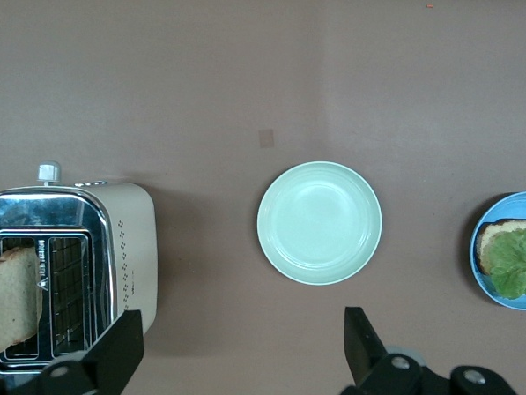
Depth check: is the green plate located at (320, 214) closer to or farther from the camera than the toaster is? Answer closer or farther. farther
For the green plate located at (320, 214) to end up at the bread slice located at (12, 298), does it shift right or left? left
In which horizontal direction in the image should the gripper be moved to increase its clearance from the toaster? right
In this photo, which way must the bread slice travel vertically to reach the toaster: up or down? up
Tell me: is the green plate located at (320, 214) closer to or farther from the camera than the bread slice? farther
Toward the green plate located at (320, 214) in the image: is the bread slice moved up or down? up
